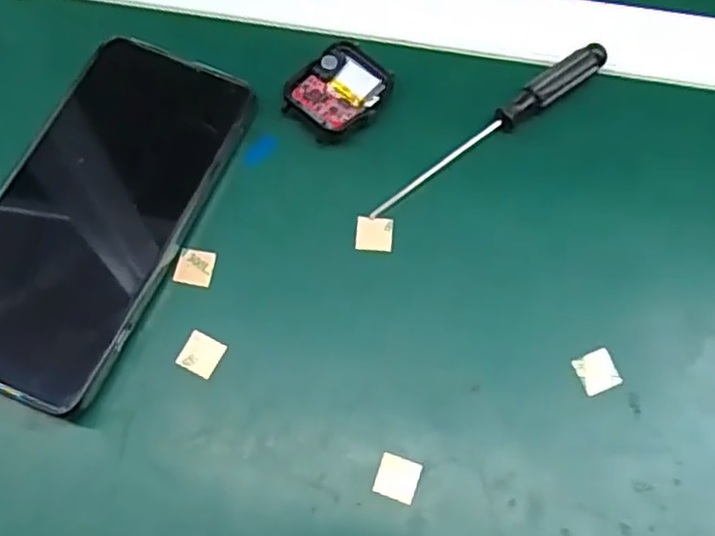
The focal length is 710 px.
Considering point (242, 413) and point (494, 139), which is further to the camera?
point (494, 139)

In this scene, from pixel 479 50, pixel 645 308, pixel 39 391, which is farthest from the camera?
pixel 479 50

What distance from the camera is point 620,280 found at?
299 mm

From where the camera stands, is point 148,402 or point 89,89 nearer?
point 148,402

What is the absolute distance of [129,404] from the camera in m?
0.280

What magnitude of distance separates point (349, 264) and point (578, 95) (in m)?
0.133

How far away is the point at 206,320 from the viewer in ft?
0.952

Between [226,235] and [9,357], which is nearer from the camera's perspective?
[9,357]

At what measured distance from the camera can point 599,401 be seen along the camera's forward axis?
0.282 metres

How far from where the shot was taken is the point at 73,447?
0.273m

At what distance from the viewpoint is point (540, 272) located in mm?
300

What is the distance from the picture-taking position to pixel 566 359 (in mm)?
286

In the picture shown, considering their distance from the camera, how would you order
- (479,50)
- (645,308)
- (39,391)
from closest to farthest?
1. (39,391)
2. (645,308)
3. (479,50)

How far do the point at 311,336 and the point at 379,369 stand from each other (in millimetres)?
31

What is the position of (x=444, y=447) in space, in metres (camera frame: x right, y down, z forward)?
(0.034, 0.070, 0.273)

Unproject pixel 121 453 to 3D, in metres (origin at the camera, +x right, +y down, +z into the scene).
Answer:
(-0.091, 0.072, 0.273)

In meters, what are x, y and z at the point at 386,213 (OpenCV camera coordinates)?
(0.013, -0.024, 0.308)

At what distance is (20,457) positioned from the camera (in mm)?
271

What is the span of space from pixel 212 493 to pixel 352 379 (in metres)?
0.068

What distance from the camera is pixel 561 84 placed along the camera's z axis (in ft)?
1.041

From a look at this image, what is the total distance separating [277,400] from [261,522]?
0.149 feet

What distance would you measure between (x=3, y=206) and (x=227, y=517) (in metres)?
0.159

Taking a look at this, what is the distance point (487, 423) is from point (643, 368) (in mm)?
68
